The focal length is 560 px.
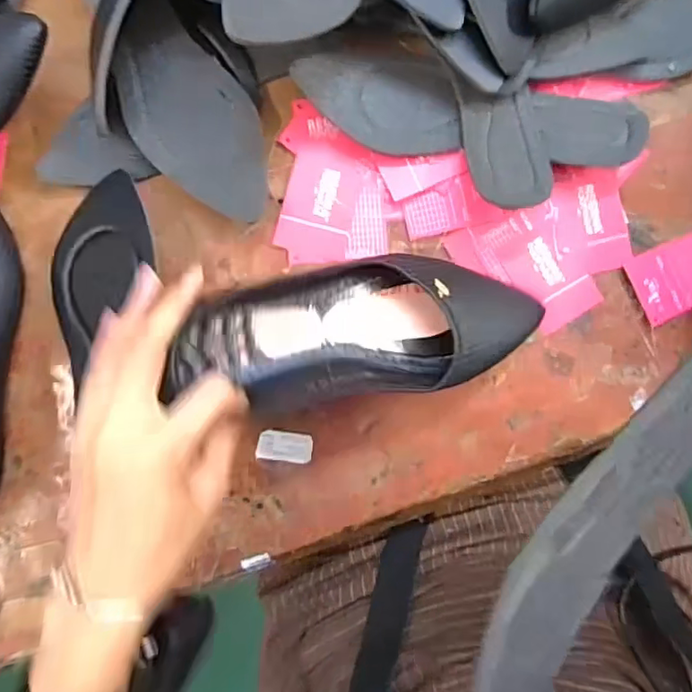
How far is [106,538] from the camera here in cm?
29.1

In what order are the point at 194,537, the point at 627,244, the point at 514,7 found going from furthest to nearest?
the point at 627,244
the point at 514,7
the point at 194,537

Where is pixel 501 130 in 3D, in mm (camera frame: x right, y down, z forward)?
(114, -159, 382)

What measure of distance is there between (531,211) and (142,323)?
0.279 m

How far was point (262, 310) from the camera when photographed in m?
0.369

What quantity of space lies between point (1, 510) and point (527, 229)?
433mm

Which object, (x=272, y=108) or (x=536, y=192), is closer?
(x=536, y=192)

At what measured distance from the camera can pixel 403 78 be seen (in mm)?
393

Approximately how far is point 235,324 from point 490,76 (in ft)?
0.800

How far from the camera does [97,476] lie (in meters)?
0.284

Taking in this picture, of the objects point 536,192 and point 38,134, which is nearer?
point 536,192

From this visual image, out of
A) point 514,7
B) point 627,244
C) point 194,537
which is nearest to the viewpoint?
point 194,537

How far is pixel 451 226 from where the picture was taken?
410 mm

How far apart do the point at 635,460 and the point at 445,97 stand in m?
0.303

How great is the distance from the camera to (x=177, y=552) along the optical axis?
301 millimetres

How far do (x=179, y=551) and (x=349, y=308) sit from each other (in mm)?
174

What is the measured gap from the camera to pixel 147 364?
28.9 cm

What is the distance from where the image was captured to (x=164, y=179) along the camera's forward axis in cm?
41.2

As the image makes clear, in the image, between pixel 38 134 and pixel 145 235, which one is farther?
pixel 38 134

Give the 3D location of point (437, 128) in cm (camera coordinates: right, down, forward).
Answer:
(6.9, -16.3, 39.3)

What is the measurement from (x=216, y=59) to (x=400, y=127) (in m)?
0.146

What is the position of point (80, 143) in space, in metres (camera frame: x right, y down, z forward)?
(-0.190, -0.150, 0.411)

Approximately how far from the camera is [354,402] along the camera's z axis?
0.425 meters
